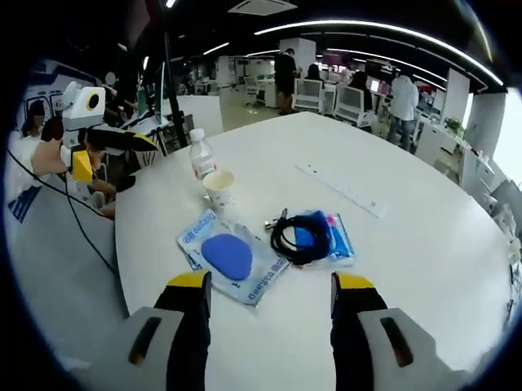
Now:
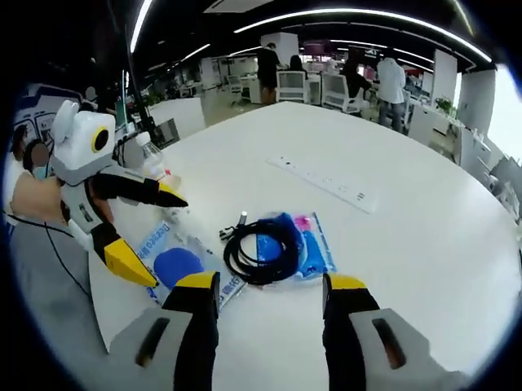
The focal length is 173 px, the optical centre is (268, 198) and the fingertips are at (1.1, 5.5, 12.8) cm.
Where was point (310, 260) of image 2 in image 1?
[337, 248]
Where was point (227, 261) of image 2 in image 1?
[274, 245]
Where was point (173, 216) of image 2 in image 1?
[220, 206]
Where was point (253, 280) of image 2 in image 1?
[294, 261]
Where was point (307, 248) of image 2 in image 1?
[334, 238]
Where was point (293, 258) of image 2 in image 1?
[325, 246]
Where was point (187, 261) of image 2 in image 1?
[235, 245]
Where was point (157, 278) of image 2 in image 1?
[204, 260]
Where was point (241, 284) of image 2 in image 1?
[287, 263]
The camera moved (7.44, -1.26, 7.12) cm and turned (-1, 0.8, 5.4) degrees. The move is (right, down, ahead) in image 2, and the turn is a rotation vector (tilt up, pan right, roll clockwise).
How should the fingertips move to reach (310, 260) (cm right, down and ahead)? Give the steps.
In image 1: (337, 248)
Lens distortion: too large to triangulate
Depth by eye ≈ 22.6 cm
Right of the camera ≈ 5.8 cm
Down from the camera ≈ 8.6 cm
Offset = (right, down, depth) - fingertips = (5.8, 8.6, 22.6) - (1.1, 5.5, 12.8) = (4.7, 3.1, 9.8) cm
If I closed now, would that point be between the fingertips? no
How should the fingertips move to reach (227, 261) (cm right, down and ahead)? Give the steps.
In image 1: (274, 245)
Lens distortion: small
With the camera's turn undone = (274, 245) rotated by (1, -0.8, -5.4) degrees = (276, 241)
Shift in x = 276 - 227 = 49 px
Pixels from centre = 276 - 268 = 8 px
Depth = (focal length · move right - pixels from centre · move ahead) / shift = (173 · 7.44 - 8 · 7.12) / 49 = (1287.12 - 56.96) / 49 = 1230.16 / 49 = 25.1 cm
Right of the camera ≈ -6.3 cm
Down from the camera ≈ 9.7 cm
Offset = (right, down, depth) - fingertips = (-6.3, 9.7, 25.1) - (1.1, 5.5, 12.8) = (-7.4, 4.2, 12.3) cm
If I closed now, would that point be between the fingertips? no
